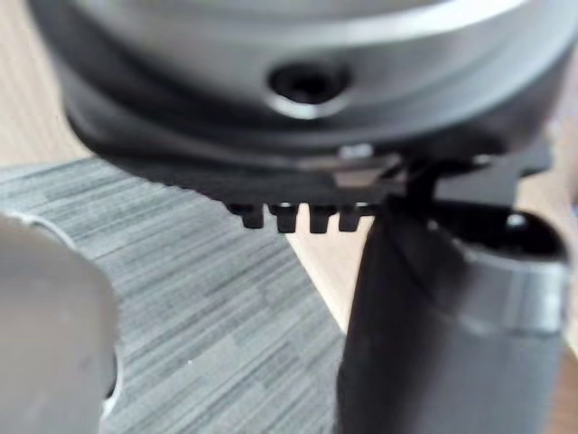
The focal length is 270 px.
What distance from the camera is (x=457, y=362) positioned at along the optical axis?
0.04 m

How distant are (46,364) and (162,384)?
48.4cm

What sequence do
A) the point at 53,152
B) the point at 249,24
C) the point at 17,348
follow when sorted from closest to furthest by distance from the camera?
the point at 249,24 → the point at 17,348 → the point at 53,152

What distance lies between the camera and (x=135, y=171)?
0.07 meters

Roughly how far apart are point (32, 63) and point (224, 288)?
0.42 metres

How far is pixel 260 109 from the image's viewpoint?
41 millimetres

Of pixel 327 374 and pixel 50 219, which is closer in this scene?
pixel 50 219

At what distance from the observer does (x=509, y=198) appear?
4.5 centimetres

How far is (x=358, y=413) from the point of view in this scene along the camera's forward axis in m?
0.05

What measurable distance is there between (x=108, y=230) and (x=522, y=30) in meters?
0.59

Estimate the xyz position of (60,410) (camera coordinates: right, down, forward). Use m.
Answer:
(-0.070, 0.051, 0.077)

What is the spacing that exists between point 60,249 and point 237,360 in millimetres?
475

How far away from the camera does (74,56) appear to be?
0.04 meters

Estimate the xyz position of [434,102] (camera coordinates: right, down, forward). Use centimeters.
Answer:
(2.0, -2.0, 4.1)

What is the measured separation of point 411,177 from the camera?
4.8 cm

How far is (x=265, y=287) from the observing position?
0.58m

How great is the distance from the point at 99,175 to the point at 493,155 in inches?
24.73

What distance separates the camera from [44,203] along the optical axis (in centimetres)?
46.4

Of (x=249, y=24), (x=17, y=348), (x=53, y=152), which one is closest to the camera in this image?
(x=249, y=24)

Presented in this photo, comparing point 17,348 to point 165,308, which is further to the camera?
point 165,308

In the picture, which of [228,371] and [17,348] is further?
[228,371]

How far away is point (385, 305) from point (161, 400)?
55.8 cm

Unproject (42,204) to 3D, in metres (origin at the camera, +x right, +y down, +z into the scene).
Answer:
(-0.447, -0.051, 0.462)
